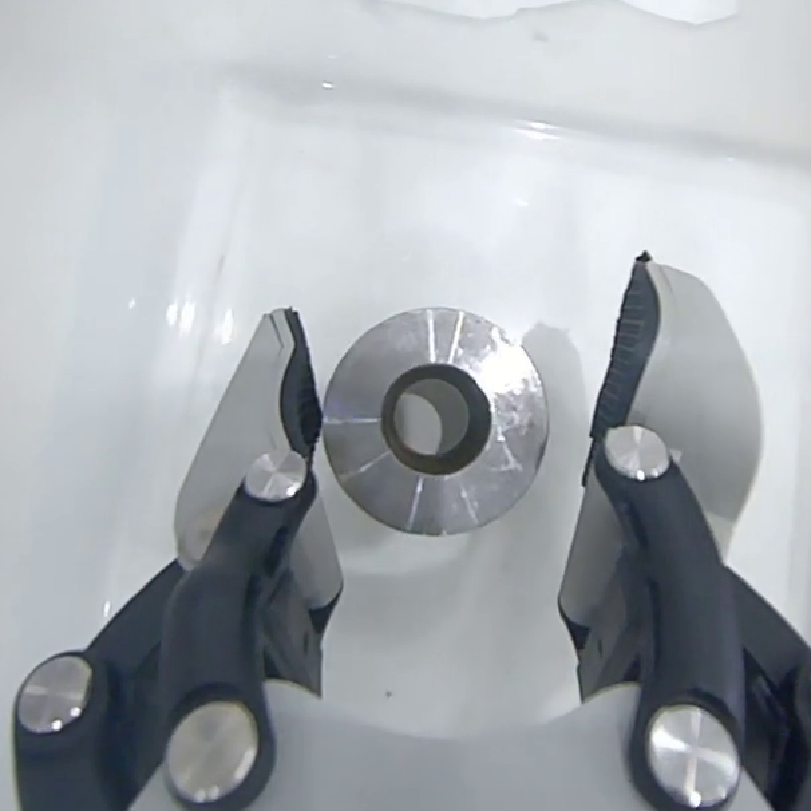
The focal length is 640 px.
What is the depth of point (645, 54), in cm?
14.0
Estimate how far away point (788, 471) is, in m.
0.163
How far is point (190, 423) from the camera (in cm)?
15.4
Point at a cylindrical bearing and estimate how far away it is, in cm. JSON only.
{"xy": [434, 410], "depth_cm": 10.9}
